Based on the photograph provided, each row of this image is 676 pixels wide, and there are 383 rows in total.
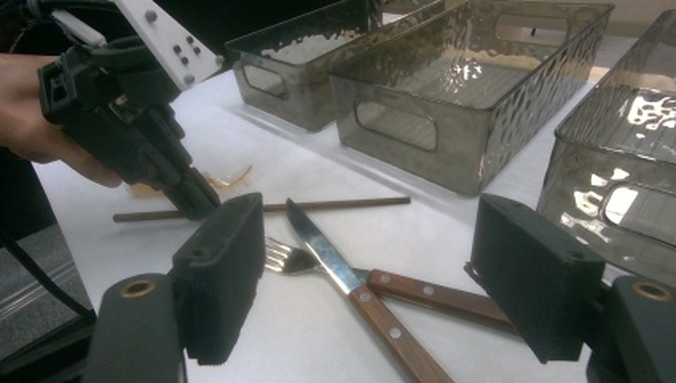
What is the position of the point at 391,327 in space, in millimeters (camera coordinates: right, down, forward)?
(29, 74, 187)

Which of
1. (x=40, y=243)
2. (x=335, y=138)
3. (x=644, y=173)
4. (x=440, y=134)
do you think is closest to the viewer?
(x=644, y=173)

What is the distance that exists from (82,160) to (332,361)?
201 millimetres

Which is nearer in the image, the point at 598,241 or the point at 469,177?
the point at 598,241

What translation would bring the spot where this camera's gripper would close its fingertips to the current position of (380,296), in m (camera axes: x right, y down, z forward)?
(0.018, 0.058, 0.103)

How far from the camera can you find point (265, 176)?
33.2 cm

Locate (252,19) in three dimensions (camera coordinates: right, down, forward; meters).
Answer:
(-0.278, -0.561, 1.130)

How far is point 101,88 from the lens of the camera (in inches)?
8.04

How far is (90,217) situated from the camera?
318mm

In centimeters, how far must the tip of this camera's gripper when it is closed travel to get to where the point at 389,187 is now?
18.6

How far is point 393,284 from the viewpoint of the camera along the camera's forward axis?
0.209m

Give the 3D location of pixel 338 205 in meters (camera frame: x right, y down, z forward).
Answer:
(0.001, 0.011, 0.283)

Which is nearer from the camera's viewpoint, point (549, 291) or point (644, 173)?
point (549, 291)

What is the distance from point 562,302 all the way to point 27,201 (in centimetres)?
161.2

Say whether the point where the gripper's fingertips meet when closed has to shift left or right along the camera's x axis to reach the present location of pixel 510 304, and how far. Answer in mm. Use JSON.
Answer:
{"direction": "right", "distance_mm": 35}

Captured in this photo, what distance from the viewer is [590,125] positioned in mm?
251

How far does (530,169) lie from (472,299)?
0.147 meters

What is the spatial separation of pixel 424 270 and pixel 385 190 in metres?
0.086

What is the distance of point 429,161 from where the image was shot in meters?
0.276

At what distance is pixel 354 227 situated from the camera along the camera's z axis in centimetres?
26.4

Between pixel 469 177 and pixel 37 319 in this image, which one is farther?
pixel 37 319

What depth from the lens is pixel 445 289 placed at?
0.201 metres

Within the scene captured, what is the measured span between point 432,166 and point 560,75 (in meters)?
0.148

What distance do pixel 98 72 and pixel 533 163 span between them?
322 millimetres

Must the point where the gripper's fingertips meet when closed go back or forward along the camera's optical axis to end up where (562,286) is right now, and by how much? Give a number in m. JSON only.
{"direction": "back", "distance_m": 0.043}

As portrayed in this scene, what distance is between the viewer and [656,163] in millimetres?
161

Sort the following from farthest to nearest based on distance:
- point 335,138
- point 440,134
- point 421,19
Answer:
point 421,19 > point 335,138 > point 440,134
